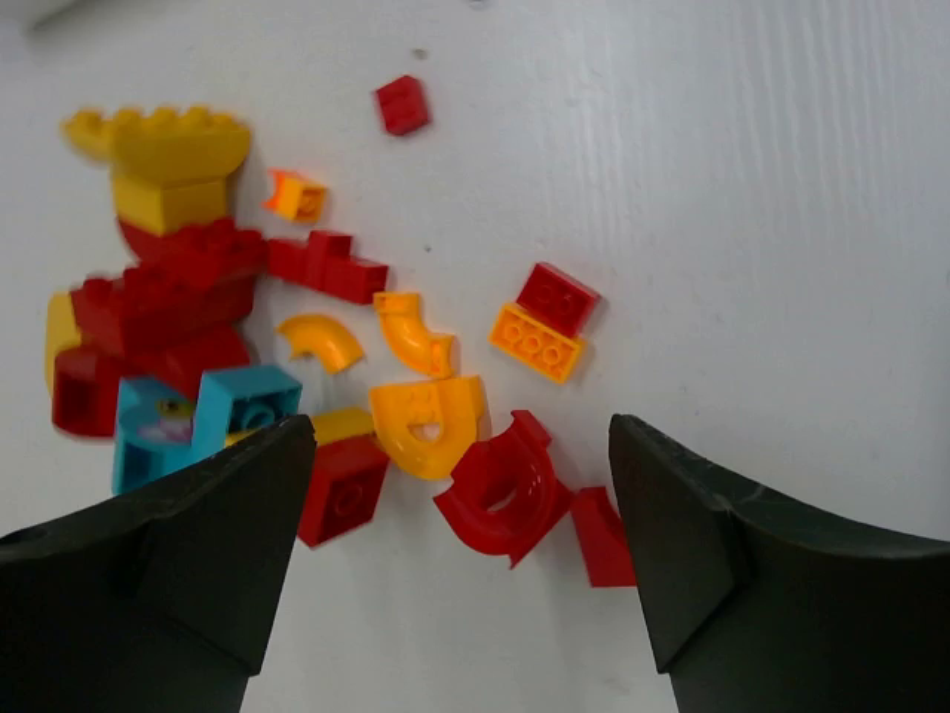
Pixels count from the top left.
Hauling the red arch over to the red brick at (345, 492), which side of the red arch is the trailing side, right or left?
right
If the photo is cropped starting at the upper edge, would the red block at (560, 294) be removed before the red arch?
yes
Does a tool sliding straight from the red brick at (345, 492) to the red arch move toward the image's left edge?
no
